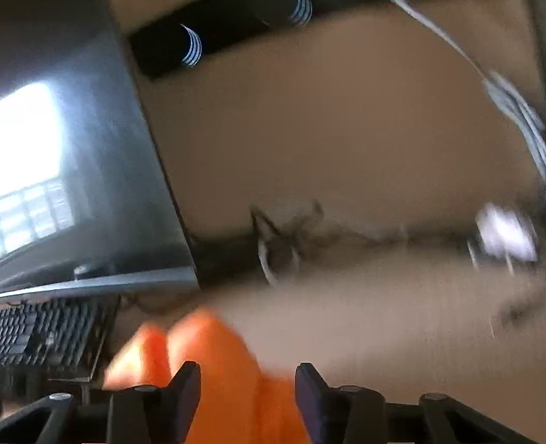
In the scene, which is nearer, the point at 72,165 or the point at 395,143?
the point at 72,165

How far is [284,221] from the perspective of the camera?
19.30 inches

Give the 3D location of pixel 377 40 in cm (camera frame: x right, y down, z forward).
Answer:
(11.6, -20.3, 38.7)

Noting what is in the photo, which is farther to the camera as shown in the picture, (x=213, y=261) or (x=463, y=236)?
(x=213, y=261)

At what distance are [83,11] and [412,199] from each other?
0.413 m

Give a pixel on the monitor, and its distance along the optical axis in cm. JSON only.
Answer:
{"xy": [31, 178], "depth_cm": 39.2}

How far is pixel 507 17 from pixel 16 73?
53.2 cm

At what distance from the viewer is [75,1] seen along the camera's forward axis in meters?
0.290

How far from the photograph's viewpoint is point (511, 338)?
0.284 m

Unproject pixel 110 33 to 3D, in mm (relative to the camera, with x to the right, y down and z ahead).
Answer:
(-138, -173, 296)

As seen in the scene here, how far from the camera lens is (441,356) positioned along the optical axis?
29.7 cm

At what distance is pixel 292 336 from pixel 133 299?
29.5cm

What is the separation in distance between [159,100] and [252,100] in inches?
5.14

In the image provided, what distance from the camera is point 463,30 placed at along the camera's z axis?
0.348m

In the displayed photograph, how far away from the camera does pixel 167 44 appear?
1.473 feet

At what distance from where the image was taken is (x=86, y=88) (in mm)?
324

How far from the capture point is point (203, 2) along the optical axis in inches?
16.17

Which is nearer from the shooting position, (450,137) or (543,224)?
(543,224)
